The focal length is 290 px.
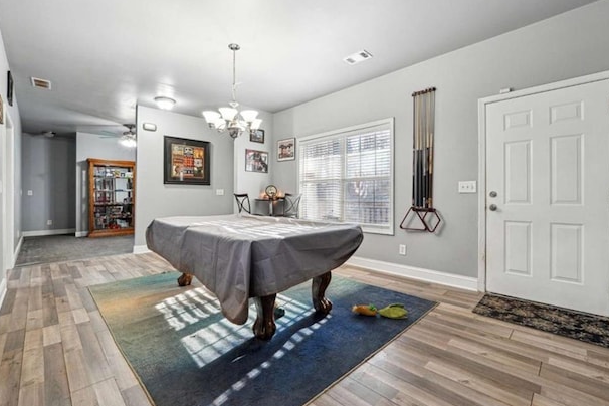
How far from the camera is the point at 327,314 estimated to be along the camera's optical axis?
2.41 m

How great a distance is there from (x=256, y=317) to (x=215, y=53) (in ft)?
9.06

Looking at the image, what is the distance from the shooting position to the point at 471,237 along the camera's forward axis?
9.87 ft

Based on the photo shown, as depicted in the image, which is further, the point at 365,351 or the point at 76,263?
the point at 76,263

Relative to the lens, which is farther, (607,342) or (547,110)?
(547,110)

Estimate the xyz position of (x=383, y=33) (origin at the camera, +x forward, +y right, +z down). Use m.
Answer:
(2.76, 0.77, -1.64)

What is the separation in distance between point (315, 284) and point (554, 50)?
2.97 meters

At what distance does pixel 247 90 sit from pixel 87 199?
18.7 feet

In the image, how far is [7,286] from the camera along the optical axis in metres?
3.14

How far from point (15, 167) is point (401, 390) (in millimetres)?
6746

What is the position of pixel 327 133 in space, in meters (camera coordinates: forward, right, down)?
(4.45, 0.35, -1.09)

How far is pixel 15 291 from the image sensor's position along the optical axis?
117 inches

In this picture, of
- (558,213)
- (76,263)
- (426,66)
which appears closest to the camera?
(558,213)

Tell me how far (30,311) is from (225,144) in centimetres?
400

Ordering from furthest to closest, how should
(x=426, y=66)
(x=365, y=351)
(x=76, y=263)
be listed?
(x=76, y=263)
(x=426, y=66)
(x=365, y=351)

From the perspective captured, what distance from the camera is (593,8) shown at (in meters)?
2.34

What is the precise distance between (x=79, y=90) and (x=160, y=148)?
132 cm

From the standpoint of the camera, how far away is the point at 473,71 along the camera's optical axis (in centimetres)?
299

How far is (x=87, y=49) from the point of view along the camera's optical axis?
309 cm

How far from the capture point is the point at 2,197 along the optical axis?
2.94 metres

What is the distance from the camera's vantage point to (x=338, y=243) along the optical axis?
7.14 feet

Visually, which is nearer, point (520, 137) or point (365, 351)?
point (365, 351)

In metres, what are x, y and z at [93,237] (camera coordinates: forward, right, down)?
(6.99, -5.08, 0.84)
